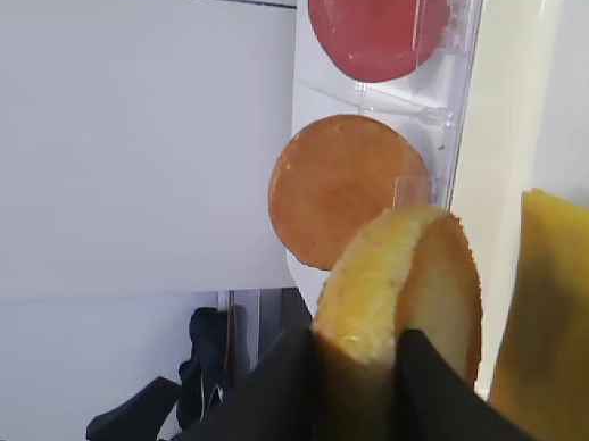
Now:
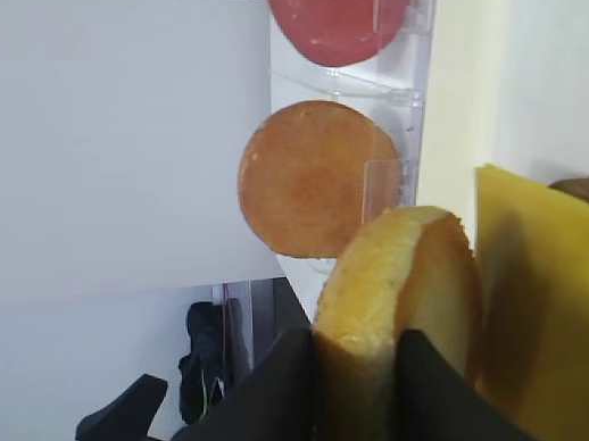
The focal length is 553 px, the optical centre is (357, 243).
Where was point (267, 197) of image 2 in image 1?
[297, 207]
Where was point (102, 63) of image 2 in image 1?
[130, 66]
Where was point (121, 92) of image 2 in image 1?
[146, 95]
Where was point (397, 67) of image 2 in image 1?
[430, 86]
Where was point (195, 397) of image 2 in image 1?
[192, 403]
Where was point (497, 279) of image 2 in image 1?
[539, 303]
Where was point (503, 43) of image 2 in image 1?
[546, 70]
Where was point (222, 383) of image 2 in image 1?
[221, 390]
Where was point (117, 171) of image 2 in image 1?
[137, 172]
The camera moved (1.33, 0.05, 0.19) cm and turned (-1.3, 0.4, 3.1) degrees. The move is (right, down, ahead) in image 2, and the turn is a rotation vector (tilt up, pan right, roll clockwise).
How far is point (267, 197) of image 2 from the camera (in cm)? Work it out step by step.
Match in image 1: (297, 207)
Lens distortion: small
Corrected for the turn = (297, 207) rotated by (1.3, -0.4, -3.1) degrees = (291, 198)
Disparity in x = 291 - 267 = 24 px
Pixels from centre = 291 - 357 = -66 px
Depth = (focal length * move right - pixels from centre * move ahead) / disparity = (553 * 1.33 - (-66) * 0.19) / 24 = (735.49 - (-12.54)) / 24 = 748.03 / 24 = 31.2 cm
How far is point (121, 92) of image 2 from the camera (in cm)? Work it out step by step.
Match in image 1: (146, 95)
Lens distortion: small
Corrected for the turn = (146, 95) rotated by (1.3, -0.4, -3.1) degrees = (132, 93)
Disparity in x = 132 - 121 = 11 px
Pixels from centre = 132 - 357 = -225 px
Depth = (focal length * move right - pixels from centre * move ahead) / disparity = (553 * 1.33 - (-225) * 0.19) / 11 = (735.49 - (-42.75)) / 11 = 778.24 / 11 = 70.7 cm
